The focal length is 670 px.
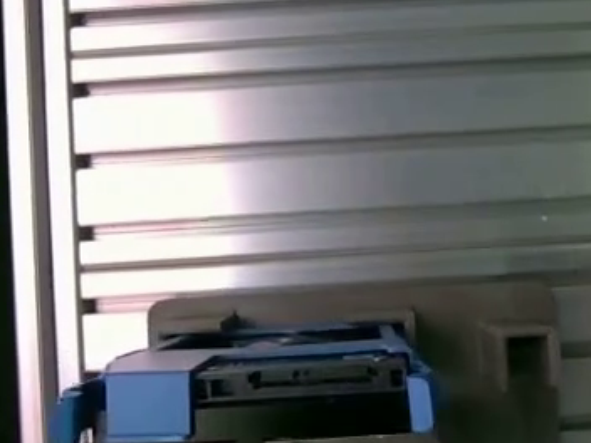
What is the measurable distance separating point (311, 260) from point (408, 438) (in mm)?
108

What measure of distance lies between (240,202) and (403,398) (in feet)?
0.618

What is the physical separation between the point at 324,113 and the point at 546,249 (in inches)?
5.63

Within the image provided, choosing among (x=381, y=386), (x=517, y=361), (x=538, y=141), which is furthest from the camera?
(x=538, y=141)

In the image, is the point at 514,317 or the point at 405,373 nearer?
the point at 405,373

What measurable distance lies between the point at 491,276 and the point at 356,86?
0.128 meters

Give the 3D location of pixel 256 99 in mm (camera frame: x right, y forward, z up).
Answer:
(-21, 370, 67)

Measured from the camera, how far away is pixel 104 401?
8.46 inches

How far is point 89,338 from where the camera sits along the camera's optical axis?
37.2cm

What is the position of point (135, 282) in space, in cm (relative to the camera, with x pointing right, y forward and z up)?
(-8.7, 37.2, -3.4)

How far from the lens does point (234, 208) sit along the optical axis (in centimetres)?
36.9

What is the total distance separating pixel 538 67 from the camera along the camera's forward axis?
0.358 m

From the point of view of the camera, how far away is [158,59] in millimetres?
377

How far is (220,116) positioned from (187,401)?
20.0 cm

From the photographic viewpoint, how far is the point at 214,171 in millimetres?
371

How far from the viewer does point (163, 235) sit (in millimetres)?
372

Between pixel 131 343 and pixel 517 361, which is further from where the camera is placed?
pixel 131 343

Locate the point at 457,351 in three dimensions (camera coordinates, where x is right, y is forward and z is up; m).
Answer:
(0.087, 0.350, -0.070)

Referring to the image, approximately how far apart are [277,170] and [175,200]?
5.9 centimetres

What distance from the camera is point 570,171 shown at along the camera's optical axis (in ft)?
1.161

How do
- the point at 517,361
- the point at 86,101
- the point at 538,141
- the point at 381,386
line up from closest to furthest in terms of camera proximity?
the point at 381,386, the point at 517,361, the point at 538,141, the point at 86,101

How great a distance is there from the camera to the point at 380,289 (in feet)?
1.172
